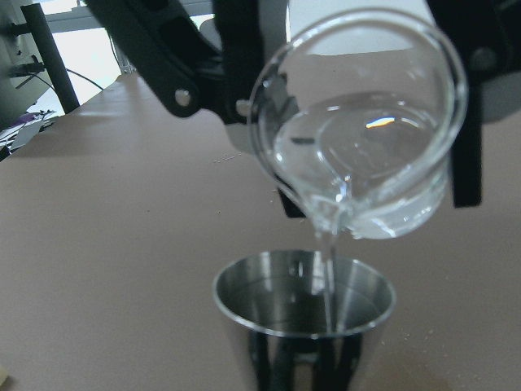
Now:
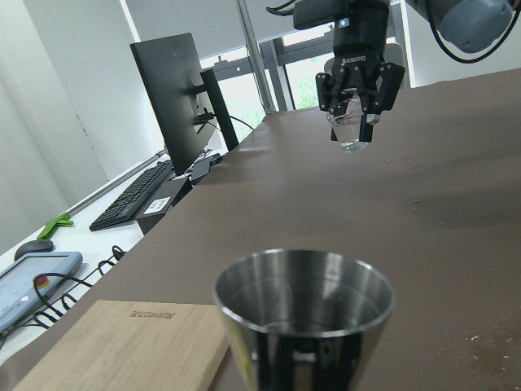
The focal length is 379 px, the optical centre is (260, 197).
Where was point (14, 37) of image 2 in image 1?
out of view
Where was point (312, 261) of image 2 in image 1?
moved
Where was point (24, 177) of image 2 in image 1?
out of view
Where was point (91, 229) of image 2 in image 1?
out of view
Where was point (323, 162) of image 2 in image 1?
[178, 135]
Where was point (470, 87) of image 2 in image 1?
[341, 62]
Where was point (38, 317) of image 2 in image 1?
out of view
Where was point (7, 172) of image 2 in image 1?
out of view
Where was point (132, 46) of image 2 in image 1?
out of view
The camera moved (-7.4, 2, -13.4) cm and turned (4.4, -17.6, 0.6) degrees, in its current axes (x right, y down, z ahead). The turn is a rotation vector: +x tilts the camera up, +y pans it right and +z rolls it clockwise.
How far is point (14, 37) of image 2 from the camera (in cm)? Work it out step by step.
Same point in image 1: out of view, so can't triangulate
Depth ≈ 206.9 cm
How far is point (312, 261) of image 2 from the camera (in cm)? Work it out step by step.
Same point in image 1: it moved, so can't triangulate
Depth ≈ 20.2 cm
